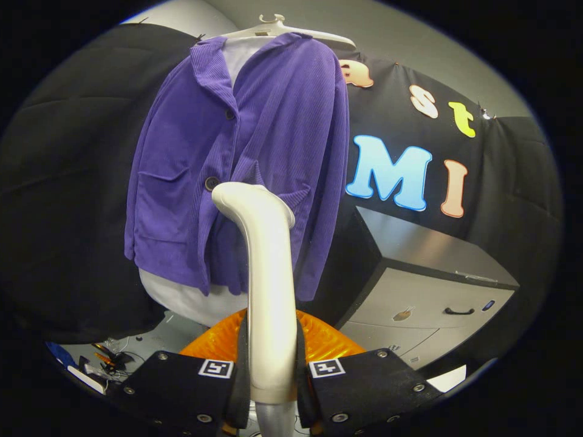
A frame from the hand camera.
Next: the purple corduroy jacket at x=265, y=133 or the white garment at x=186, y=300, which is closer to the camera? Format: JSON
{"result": "purple corduroy jacket"}
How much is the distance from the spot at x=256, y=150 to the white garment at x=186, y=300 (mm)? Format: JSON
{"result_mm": 308}
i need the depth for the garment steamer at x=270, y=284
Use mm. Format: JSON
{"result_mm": 115}
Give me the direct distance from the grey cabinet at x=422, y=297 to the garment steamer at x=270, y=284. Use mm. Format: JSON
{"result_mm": 284}
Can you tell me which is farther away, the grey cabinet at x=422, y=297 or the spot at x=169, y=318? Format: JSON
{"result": "spot at x=169, y=318"}
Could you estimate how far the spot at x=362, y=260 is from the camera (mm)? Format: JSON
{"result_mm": 323}
